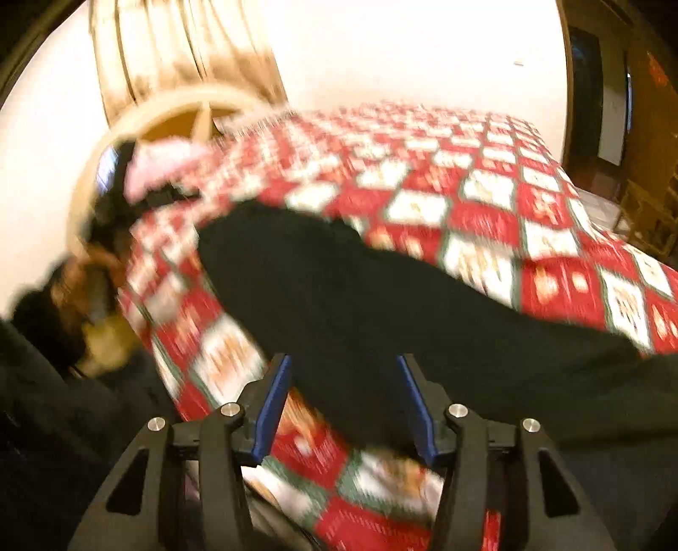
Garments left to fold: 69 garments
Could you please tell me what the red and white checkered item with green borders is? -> It is a patterned cover spread over a bed.
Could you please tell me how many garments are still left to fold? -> There are 69 garments left to fold.
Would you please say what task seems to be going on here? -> Handling or folding a black garment
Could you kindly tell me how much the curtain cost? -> I can't tell its price from the photo.
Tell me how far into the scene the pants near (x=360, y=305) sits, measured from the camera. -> That's 21.6 cm.
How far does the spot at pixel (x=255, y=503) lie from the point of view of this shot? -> The camera is 13.3 cm from the spot at pixel (x=255, y=503).
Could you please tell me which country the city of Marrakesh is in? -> Morocco
